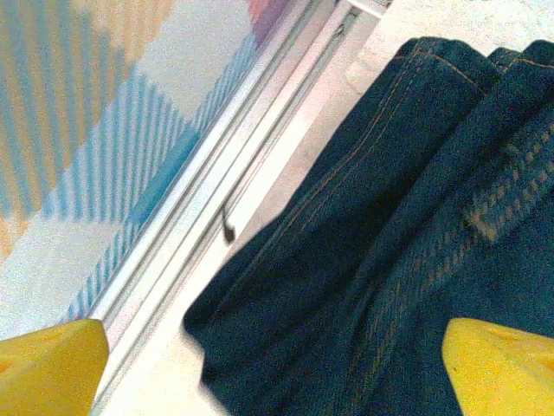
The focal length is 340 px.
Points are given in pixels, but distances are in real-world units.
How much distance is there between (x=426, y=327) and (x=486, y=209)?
0.054m

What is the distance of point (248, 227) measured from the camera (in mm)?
226

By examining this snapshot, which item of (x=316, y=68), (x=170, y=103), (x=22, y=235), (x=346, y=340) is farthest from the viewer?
(x=316, y=68)

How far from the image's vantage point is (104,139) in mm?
173

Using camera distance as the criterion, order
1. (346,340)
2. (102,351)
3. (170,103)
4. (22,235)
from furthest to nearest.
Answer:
(170,103), (22,235), (346,340), (102,351)

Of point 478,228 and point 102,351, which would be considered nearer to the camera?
point 102,351

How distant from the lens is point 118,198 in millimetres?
219

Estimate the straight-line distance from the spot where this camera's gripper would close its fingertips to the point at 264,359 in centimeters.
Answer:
5.0

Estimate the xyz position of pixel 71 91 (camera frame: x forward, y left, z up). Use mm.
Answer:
(138, 82, 48)

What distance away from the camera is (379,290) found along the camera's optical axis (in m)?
0.137

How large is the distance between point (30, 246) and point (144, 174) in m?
0.083

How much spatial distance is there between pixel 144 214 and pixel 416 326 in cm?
20.9

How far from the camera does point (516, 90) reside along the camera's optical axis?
14.6 centimetres

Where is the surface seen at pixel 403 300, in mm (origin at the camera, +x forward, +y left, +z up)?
(132, -52, -36)

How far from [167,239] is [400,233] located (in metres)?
0.171

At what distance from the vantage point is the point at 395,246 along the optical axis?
0.472 ft

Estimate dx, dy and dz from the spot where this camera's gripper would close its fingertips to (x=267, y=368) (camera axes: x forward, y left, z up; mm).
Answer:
(40, 2, -28)

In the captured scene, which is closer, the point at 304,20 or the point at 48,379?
the point at 48,379

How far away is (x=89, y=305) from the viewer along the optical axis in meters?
0.264

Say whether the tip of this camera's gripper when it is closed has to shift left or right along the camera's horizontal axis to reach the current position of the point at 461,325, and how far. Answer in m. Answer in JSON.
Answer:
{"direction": "right", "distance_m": 0.048}

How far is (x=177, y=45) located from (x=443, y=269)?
172mm

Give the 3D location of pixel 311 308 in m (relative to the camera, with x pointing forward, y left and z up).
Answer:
(0.143, -0.017, -0.042)

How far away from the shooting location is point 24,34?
0.358 ft

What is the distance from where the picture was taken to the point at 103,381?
0.232 meters

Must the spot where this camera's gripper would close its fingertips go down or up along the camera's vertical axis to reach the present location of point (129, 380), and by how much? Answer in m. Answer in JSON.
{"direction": "down", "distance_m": 0.080}

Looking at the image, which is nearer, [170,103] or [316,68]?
[170,103]

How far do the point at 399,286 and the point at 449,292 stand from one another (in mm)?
20
